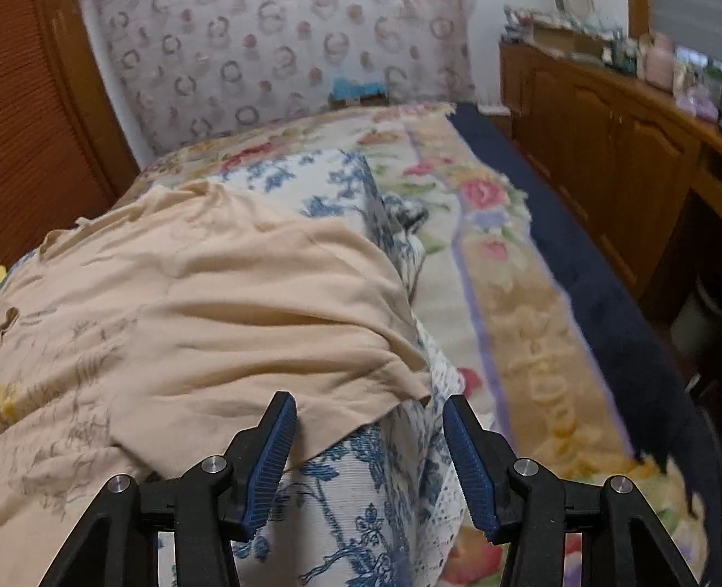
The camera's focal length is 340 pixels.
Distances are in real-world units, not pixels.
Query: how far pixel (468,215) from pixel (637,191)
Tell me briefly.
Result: approx 72.6 centimetres
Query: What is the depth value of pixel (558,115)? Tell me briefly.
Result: Around 119.7 centimetres.
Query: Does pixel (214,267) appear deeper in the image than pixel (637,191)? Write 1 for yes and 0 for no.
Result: 0
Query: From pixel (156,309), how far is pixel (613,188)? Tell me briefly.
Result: 133.9 centimetres or so.
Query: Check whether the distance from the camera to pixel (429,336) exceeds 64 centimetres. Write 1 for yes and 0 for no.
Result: 0
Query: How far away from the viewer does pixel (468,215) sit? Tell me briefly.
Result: Maybe 64.9 centimetres.
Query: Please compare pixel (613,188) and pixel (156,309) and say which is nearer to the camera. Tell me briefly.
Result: That would be pixel (156,309).
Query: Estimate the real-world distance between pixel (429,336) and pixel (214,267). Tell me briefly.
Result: 31.5 centimetres or so.
